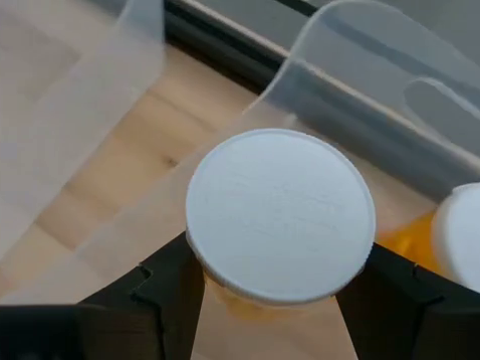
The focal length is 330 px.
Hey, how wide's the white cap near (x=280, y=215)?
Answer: 4.5 cm, roughly.
